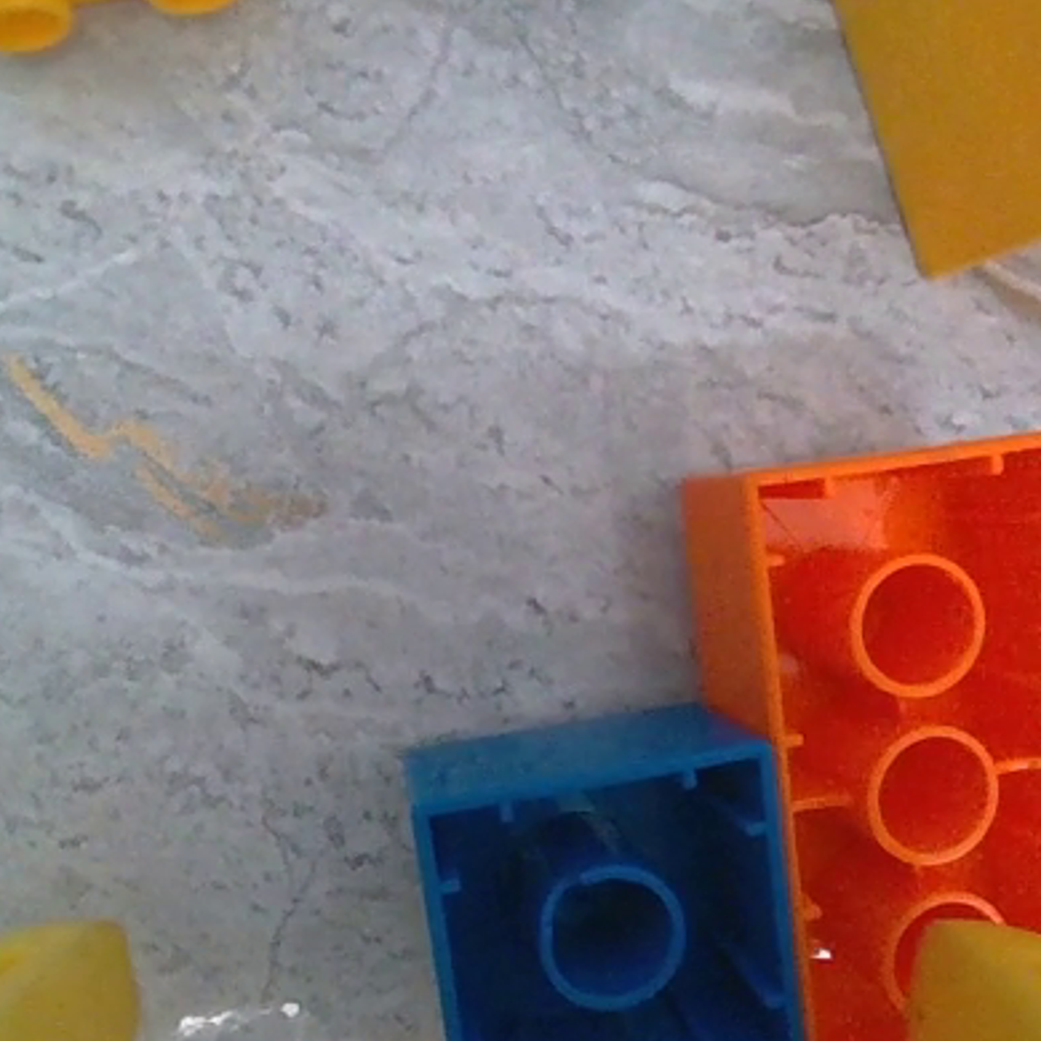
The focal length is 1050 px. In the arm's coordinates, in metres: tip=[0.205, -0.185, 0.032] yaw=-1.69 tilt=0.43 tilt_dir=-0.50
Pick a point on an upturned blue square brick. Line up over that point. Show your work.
Upturned blue square brick: pixel (612, 919)
Where the gripper would land: (503, 934)
Gap right in the picture ≈ 0.010 m
Gap up in the picture ≈ 0.003 m
Picture right, in the arm's axes = (cos(yaw), sin(yaw)) = (cos(-1.69), sin(-1.69)) = (-0.119, -0.993)
Picture up, in the arm's axes = (-sin(yaw), cos(yaw)) = (0.993, -0.119)
Move = gap right * picture right + gap up * picture up = 0.010 * (-0.119, -0.993) + 0.003 * (0.993, -0.119) = (0.002, -0.010) m
New position = tip + move = (0.205, -0.185) + (0.002, -0.010) = (0.207, -0.195) m
Distance to move = sqrt(0.002^2 + (-0.010)^2) = 0.010 m
Lined up already (within 0.02 m)? 0.010 < 0.02, so yes
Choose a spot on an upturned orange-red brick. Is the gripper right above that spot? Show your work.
Upturned orange-red brick: pixel (922, 770)
Where the gripper would land: (503, 934)
Gap right in the picture ≈ 0.040 m
Gap up in the picture ≈ 0.016 m
Picture right, in the arm's axes = (cos(yaw), sin(yaw)) = (cos(-1.69), sin(-1.69)) = (-0.119, -0.993)
Picture up, in the arm's axes = (-sin(yaw), cos(yaw)) = (0.993, -0.119)
Move = gap right * picture right + gap up * picture up = 0.040 * (-0.119, -0.993) + 0.016 * (0.993, -0.119) = (0.011, -0.042) m
New position = tip + move = (0.205, -0.185) + (0.011, -0.042) = (0.216, -0.227) m
Distance to move = sqrt(0.011^2 + (-0.042)^2) = 0.043 m
Lined up (within 0.02 m)? 0.043 >= 0.02, so no
